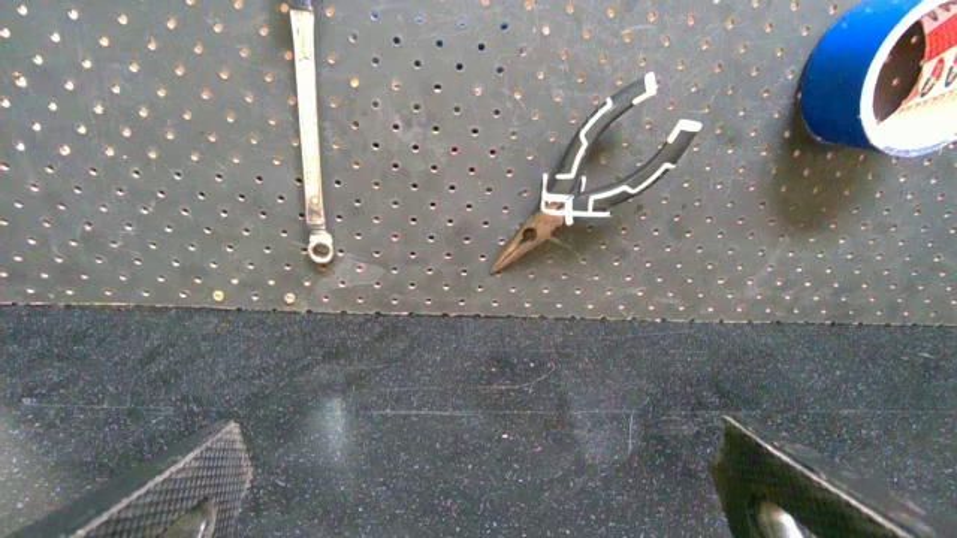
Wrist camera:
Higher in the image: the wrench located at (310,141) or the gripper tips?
The wrench located at (310,141) is higher in the image.
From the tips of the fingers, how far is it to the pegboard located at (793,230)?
Distance is 0.376 m.
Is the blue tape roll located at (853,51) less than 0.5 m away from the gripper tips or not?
Yes.
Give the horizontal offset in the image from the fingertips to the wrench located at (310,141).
0.117 m to the left.
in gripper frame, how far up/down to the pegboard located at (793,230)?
It's 0.064 m down in the gripper's frame.
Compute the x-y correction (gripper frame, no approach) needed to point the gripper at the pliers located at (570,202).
Move the gripper 0.051 m to the right and 0.028 m down.
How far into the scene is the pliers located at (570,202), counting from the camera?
Roughly 0.318 m.
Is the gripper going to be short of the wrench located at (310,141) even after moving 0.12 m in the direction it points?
Yes.
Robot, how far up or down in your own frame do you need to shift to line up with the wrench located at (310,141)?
Moving 0.010 m up aligns it.
